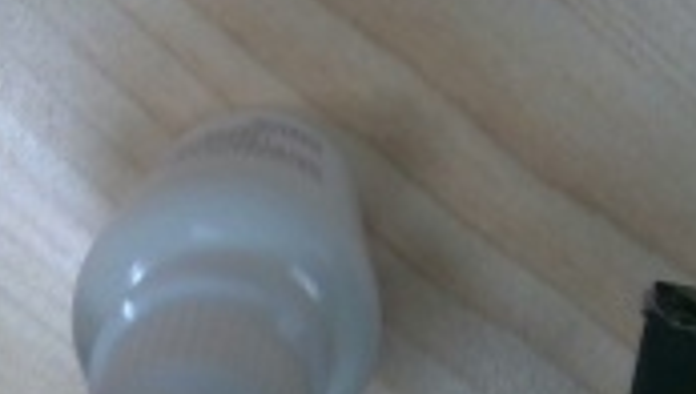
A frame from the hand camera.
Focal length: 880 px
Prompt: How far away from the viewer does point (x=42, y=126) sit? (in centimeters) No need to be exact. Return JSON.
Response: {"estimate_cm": 13}

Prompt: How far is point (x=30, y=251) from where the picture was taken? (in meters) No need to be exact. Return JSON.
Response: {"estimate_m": 0.13}

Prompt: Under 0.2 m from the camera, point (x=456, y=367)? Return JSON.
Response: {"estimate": true}

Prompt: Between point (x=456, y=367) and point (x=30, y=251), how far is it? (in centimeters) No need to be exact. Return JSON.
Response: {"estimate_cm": 7}

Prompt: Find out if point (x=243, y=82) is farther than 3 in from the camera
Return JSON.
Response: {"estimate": true}

